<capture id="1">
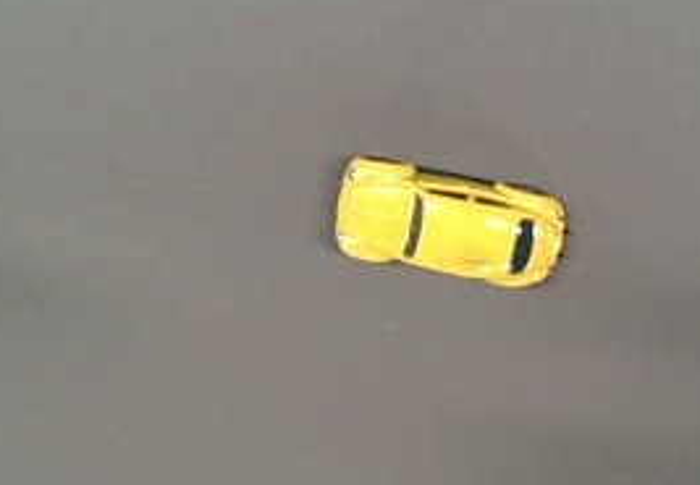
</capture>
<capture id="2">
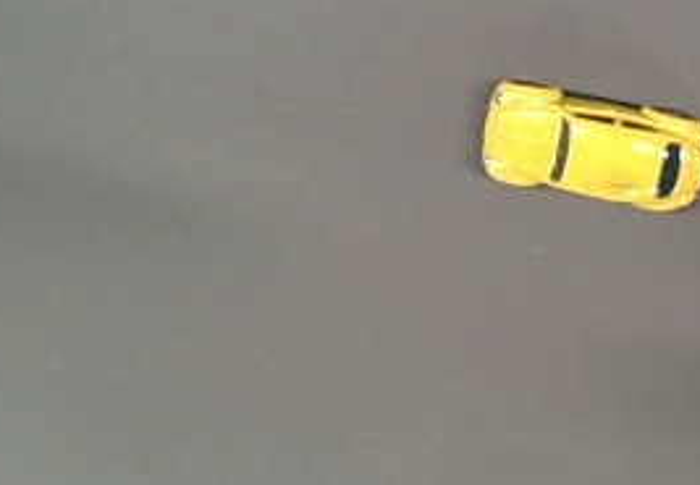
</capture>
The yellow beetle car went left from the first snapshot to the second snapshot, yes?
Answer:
no
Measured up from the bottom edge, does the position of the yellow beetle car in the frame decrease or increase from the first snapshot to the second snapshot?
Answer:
increase
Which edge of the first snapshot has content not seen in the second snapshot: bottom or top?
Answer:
top
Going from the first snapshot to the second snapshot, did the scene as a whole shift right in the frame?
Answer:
yes
